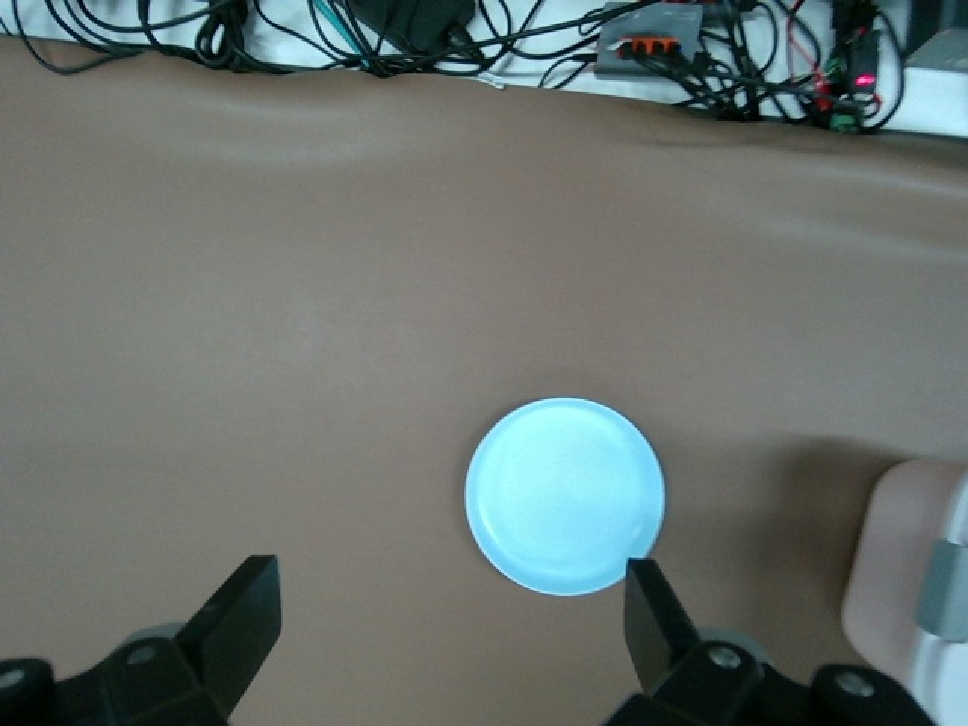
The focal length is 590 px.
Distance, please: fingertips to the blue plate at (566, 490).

415 millimetres from the fingertips.

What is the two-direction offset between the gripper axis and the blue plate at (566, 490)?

Move the gripper 84 millimetres to the right and 90 millimetres down.

